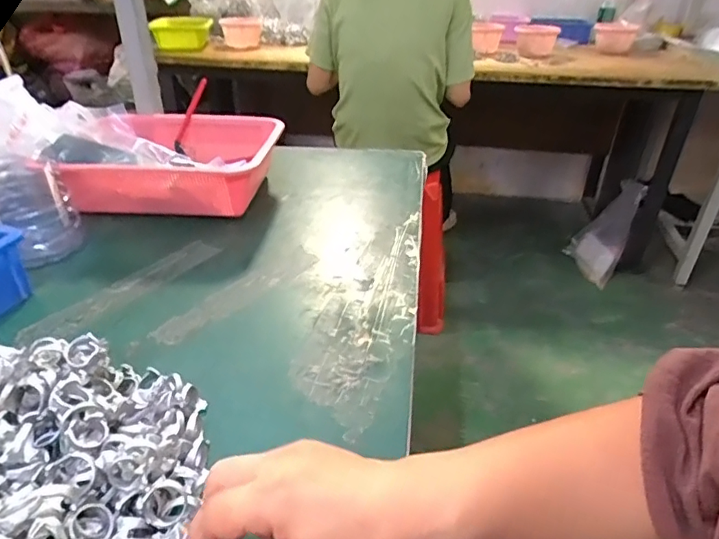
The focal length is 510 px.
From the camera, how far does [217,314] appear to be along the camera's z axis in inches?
19.57

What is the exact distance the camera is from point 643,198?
70.52 inches

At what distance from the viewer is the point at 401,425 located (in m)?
0.388

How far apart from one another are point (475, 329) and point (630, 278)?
0.665 metres

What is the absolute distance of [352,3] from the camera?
3.557ft

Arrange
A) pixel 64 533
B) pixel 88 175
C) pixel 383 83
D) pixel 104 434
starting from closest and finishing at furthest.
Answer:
pixel 64 533
pixel 104 434
pixel 88 175
pixel 383 83

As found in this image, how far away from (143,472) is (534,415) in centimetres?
125.2

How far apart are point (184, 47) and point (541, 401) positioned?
1.467m

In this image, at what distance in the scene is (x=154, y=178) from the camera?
0.622 m

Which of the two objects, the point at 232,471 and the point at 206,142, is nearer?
the point at 232,471

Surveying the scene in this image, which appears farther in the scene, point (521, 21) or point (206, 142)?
point (521, 21)

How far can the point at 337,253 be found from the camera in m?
0.594

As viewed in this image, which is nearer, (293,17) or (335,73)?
(335,73)

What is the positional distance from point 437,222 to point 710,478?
3.960ft

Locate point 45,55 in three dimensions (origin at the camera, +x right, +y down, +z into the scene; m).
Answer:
(-1.179, -0.803, 1.921)

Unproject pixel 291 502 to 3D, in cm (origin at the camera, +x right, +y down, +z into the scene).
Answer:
(-3.3, 11.3, 24.6)

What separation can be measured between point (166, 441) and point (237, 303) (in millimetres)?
194

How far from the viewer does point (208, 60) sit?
1.580m

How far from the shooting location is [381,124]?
52.91 inches

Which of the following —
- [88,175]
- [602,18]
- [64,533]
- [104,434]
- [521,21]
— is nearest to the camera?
[64,533]

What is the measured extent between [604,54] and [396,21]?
2.896ft

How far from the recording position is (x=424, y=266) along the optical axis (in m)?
1.507

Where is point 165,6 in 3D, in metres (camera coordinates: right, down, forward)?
(-0.624, -0.847, 1.646)
